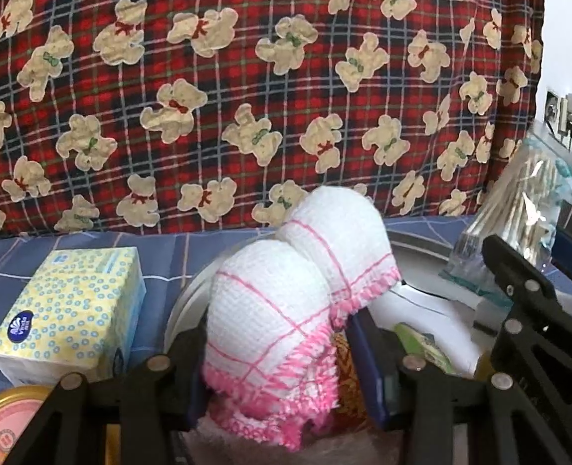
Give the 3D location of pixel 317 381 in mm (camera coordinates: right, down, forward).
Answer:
(10, 46, 87)

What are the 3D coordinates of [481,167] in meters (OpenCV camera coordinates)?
(0.356, -0.117, 0.463)

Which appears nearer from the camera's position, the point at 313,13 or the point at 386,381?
the point at 386,381

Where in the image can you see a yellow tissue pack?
[70, 314]

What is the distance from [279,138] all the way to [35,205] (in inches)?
12.91

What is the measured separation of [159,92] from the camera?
0.283 metres

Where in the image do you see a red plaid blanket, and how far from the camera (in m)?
(214, 50), 0.277 m

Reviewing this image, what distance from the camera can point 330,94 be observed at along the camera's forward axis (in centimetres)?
34.6

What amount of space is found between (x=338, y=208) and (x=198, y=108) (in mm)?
258

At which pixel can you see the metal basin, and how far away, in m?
(189, 289), 0.178 m

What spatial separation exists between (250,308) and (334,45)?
0.344 metres

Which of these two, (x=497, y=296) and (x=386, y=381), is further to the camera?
(x=497, y=296)

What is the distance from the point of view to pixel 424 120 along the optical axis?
385mm

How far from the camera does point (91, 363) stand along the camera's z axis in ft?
0.430

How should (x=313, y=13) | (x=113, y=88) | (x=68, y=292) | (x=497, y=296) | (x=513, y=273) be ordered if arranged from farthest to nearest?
(x=313, y=13)
(x=113, y=88)
(x=68, y=292)
(x=497, y=296)
(x=513, y=273)

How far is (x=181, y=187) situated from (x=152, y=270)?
0.111 m

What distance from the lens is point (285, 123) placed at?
0.352m

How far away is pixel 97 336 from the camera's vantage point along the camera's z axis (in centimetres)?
14.8

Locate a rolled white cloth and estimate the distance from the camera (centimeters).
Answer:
(294, 284), 9.3 centimeters

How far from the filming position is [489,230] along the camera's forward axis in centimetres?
14.5

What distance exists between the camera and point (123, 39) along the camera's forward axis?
0.774 ft
